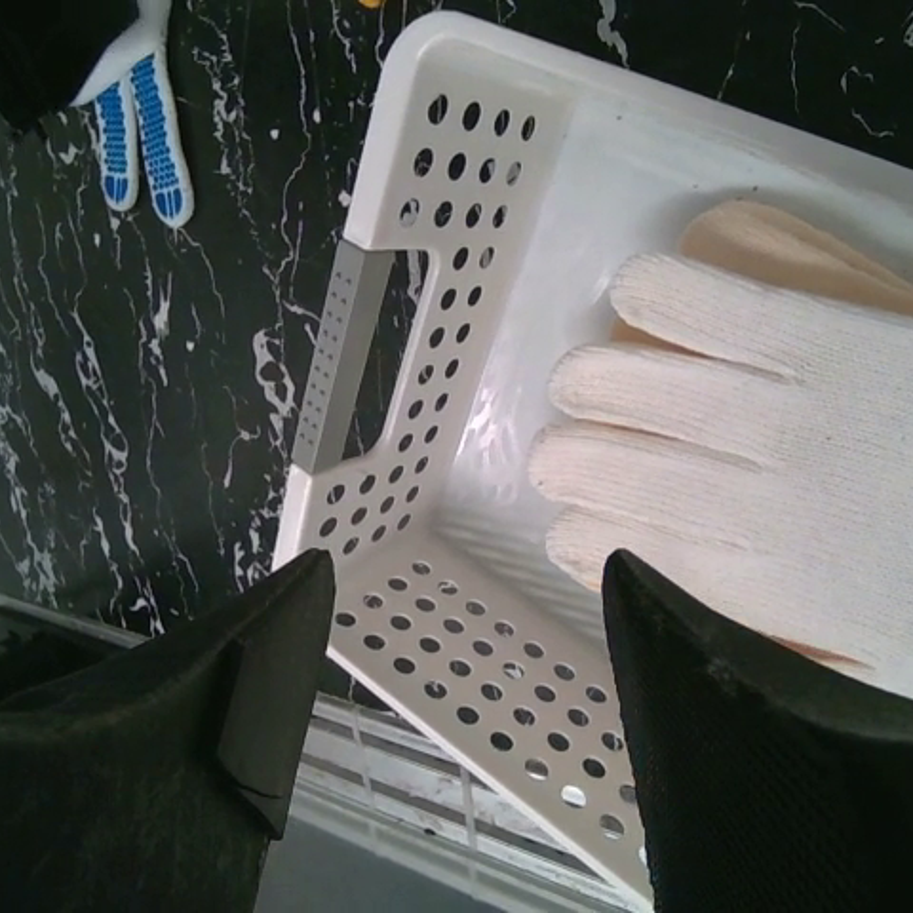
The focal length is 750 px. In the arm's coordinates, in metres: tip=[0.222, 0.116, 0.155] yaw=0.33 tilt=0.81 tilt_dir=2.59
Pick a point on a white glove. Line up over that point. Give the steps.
White glove: pixel (856, 480)
Spot straight below the gripper: (666, 447)
Offset right in the image ≈ 0.057 m
Offset up in the image ≈ -0.001 m
Image right, in the arm's axes = (cos(yaw), sin(yaw)) = (cos(0.33), sin(0.33)) = (0.946, 0.324)
Image up, in the arm's axes = (-sin(yaw), cos(yaw)) = (-0.324, 0.946)
Move = offset right * image right + offset up * image up = 0.057 * (0.946, 0.324) + (-0.001) * (-0.324, 0.946) = (0.054, 0.018) m
Goal = tip + move = (0.222, 0.116) + (0.054, 0.018) = (0.276, 0.134) m
Distance to move = sqrt(0.054^2 + 0.018^2) = 0.057 m
Lined up before the move (within 0.02 m)? 0.057 >= 0.02, so no
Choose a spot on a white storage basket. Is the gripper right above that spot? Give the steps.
White storage basket: pixel (527, 162)
Spot straight below the gripper: (666, 447)
Offset right in the image ≈ -0.056 m
Offset up in the image ≈ 0.089 m
Image right, in the arm's axes = (cos(yaw), sin(yaw)) = (cos(0.33), sin(0.33)) = (0.946, 0.324)
Image up, in the arm's axes = (-sin(yaw), cos(yaw)) = (-0.324, 0.946)
Move = offset right * image right + offset up * image up = -0.056 * (0.946, 0.324) + 0.089 * (-0.324, 0.946) = (-0.082, 0.066) m
Goal = tip + move = (0.222, 0.116) + (-0.082, 0.066) = (0.140, 0.182) m
Distance to move = sqrt((-0.082)^2 + 0.066^2) = 0.105 m
Lined up (within 0.02 m)? 0.105 >= 0.02, so no
